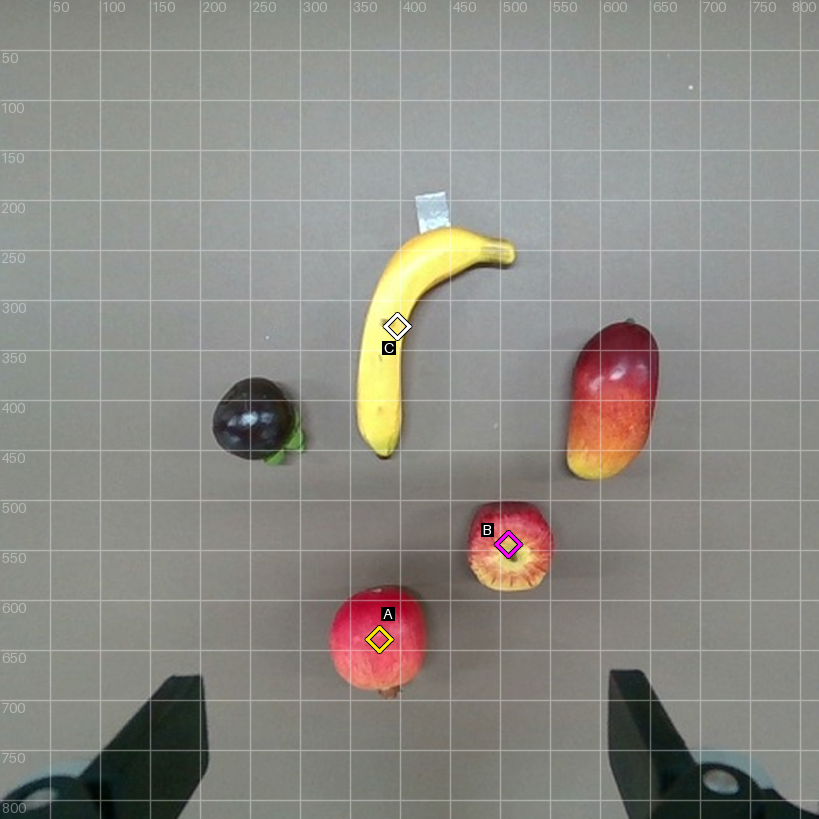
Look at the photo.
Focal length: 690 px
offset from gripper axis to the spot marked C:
Left 0.033 m / up 0.109 m.
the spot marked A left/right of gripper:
Left.
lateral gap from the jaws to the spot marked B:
Right 0.049 m.
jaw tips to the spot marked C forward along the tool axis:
0.355 m.
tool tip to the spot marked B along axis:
0.334 m.
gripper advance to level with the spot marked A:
0.337 m.
